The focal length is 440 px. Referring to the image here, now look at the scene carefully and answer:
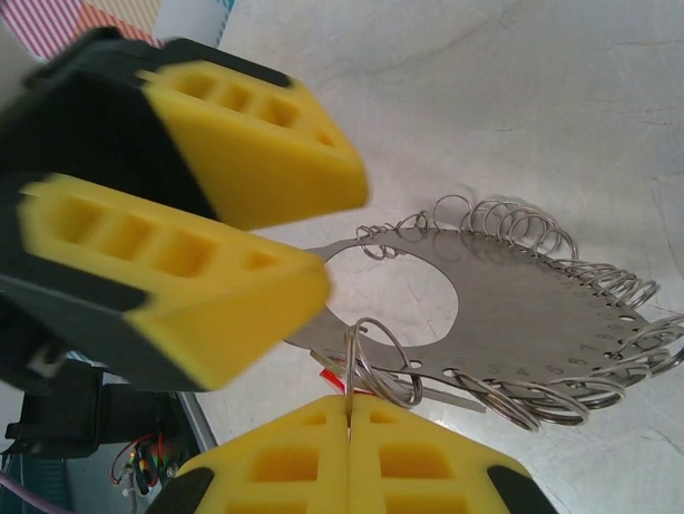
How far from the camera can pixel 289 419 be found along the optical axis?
0.080m

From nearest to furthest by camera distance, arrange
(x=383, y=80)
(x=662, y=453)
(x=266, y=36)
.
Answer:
(x=662, y=453) < (x=383, y=80) < (x=266, y=36)

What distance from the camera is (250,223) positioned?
147 mm

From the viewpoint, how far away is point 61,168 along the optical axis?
11.4cm

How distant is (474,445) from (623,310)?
147mm

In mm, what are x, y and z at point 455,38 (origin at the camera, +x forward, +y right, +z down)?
(281, 73, -142)

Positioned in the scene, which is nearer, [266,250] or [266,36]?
[266,250]

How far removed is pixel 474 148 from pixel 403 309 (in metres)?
0.104

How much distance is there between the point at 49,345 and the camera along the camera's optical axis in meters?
0.123

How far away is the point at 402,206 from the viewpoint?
28.7 centimetres

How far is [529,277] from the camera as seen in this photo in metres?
0.212

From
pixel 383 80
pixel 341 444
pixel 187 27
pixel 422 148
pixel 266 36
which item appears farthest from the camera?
pixel 187 27

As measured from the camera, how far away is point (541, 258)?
0.694 ft

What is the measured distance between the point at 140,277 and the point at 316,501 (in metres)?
0.051

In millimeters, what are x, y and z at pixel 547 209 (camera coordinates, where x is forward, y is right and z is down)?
(214, 101, -24)

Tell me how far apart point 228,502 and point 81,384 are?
1.481 feet

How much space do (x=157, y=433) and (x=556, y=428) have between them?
1.391ft

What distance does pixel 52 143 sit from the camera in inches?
4.35

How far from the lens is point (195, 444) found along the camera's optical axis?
16.85 inches

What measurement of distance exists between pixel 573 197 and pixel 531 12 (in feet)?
0.376

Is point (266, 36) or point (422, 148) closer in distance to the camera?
point (422, 148)

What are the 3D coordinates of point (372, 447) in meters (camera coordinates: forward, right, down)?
(0.069, 0.005, 0.030)

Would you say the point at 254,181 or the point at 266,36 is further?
the point at 266,36
